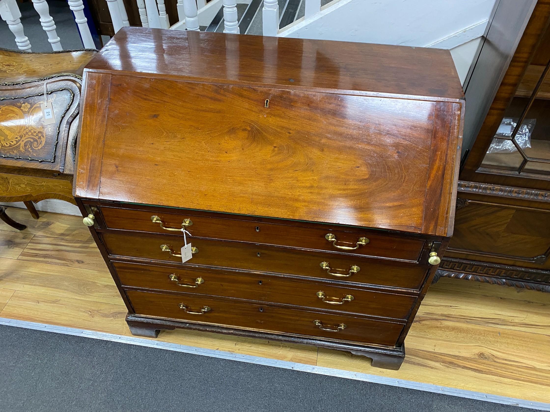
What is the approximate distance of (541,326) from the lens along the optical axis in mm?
1697

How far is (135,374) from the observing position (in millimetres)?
1526

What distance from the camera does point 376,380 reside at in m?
1.51

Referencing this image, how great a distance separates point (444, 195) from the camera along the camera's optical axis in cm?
102

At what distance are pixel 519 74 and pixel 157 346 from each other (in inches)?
67.8

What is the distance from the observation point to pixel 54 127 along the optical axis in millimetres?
1384

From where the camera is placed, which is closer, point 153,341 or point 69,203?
point 153,341

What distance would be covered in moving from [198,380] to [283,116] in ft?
3.75

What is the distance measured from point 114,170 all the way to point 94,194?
0.10 meters

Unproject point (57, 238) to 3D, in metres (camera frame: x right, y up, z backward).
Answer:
(-1.25, -0.19, -2.07)

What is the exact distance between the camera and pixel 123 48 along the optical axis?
1236mm

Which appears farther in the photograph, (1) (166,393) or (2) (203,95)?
(1) (166,393)

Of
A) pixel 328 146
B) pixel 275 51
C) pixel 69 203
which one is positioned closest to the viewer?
pixel 328 146

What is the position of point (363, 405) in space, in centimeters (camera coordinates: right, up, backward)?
(35, -80, -144)

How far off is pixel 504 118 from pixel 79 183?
1408mm

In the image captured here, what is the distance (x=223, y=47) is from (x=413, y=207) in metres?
0.85

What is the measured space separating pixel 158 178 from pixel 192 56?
0.45 m

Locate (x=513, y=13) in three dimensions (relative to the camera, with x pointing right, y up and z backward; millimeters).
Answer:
(724, 587, -1096)

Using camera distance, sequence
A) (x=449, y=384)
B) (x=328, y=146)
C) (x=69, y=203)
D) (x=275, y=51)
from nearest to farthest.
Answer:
1. (x=328, y=146)
2. (x=275, y=51)
3. (x=449, y=384)
4. (x=69, y=203)

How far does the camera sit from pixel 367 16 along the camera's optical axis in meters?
1.35

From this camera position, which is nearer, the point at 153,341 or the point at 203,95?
the point at 203,95

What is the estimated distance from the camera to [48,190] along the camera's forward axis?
146cm

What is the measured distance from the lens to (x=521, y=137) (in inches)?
49.7
